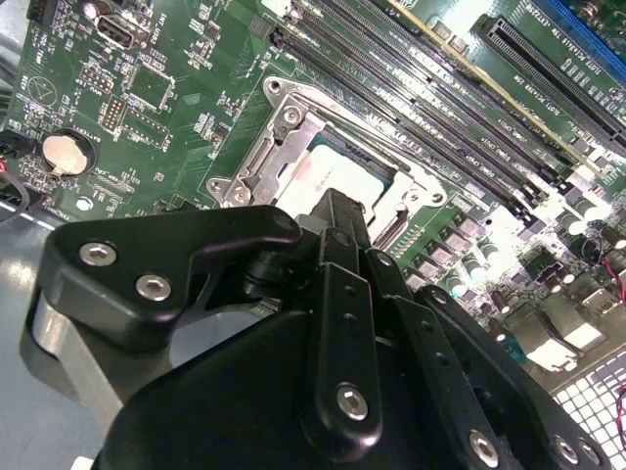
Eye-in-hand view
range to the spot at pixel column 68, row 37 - 16.1 centimeters
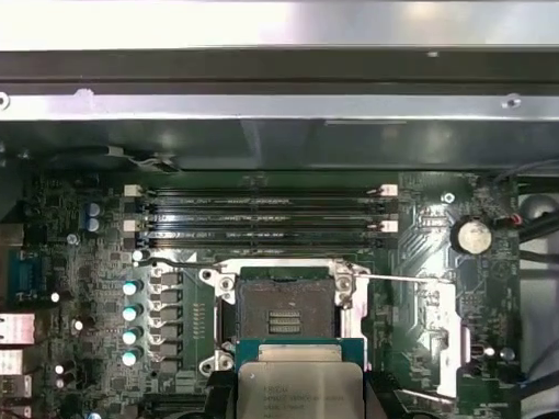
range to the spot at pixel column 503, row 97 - 11.8 centimeters
